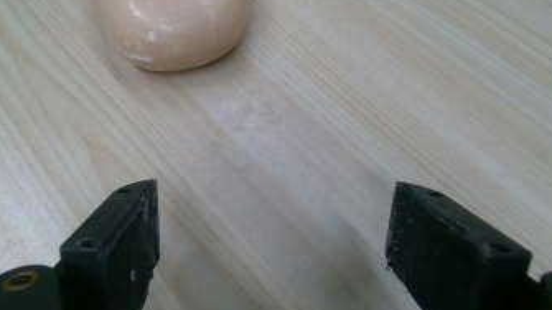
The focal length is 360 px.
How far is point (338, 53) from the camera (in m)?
0.142
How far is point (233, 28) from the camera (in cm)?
12.5
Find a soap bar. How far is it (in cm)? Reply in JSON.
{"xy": [172, 18], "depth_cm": 11.8}
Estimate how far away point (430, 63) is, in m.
0.141
